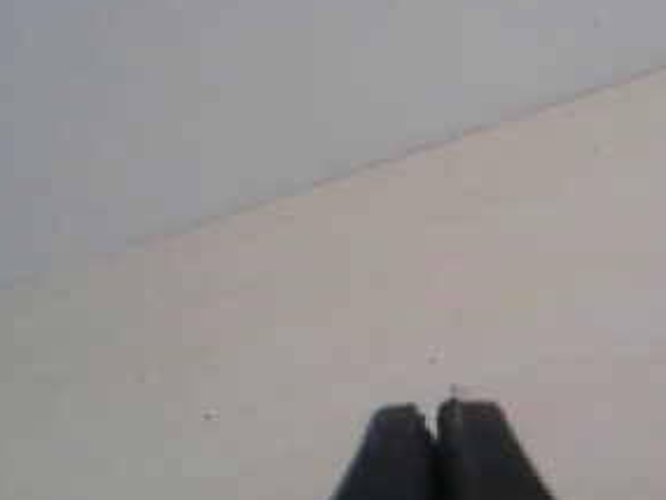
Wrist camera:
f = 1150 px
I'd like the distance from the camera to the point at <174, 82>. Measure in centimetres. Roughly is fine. 66 centimetres or so.
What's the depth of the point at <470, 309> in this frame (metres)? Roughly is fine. I'd say 0.54 metres.
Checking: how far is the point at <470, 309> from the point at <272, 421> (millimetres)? Close to 106 millimetres.
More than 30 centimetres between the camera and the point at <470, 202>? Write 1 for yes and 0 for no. 1
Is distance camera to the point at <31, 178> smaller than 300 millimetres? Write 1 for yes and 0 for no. 0
